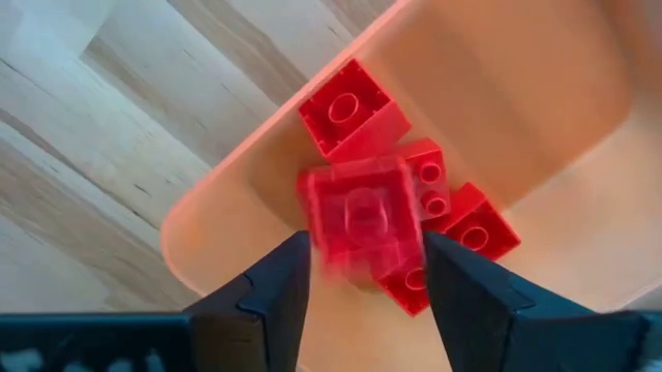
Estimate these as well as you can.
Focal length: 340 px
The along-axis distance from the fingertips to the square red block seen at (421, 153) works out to 3.7 centimetres.
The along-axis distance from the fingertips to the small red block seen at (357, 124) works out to 2.9 centimetres.
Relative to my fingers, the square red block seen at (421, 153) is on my right.
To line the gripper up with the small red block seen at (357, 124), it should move 0.3 centimetres to the left and 3.4 centimetres up.
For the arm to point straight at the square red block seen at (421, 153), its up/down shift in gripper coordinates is 2.1 centimetres up.
